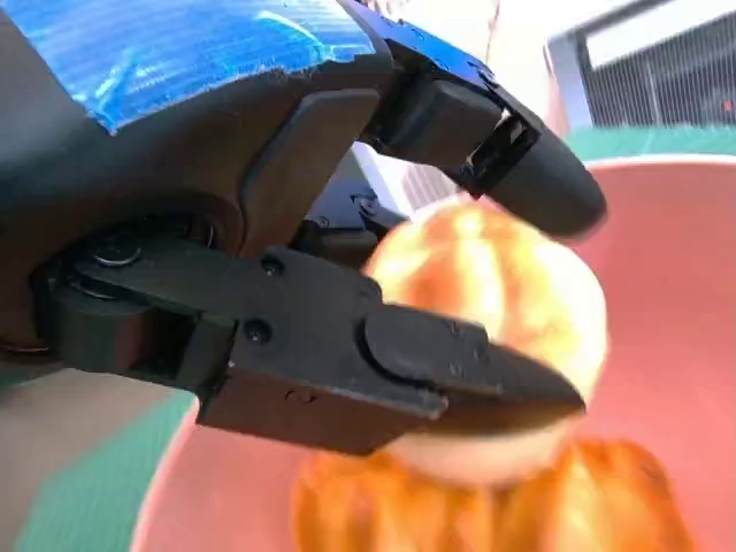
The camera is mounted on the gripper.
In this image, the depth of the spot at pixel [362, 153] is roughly 128.3 cm.
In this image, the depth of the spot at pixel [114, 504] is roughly 29.4 cm.
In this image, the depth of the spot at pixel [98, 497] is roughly 31.0 cm.
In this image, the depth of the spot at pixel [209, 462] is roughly 14.2 cm.
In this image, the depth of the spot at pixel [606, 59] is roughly 78.2 cm.
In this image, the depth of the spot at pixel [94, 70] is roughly 5.1 cm.
